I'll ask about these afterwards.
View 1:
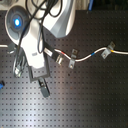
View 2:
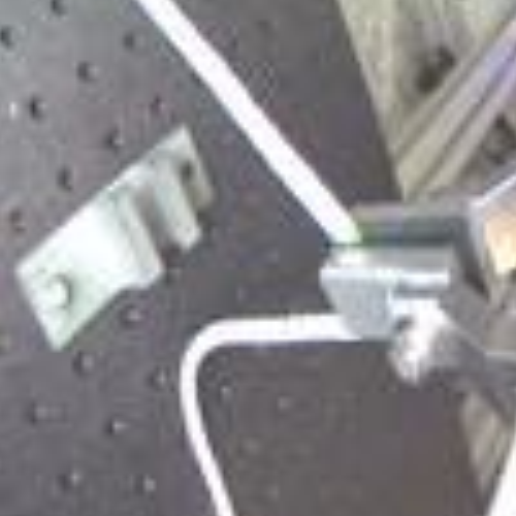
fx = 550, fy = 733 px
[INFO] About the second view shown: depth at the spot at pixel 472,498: 15 inches
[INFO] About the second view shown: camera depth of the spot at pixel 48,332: 8 inches
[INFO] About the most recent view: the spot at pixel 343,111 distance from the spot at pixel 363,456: 6 inches
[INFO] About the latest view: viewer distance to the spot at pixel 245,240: 10 inches
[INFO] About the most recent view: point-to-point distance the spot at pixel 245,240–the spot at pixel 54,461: 5 inches
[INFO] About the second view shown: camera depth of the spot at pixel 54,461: 8 inches
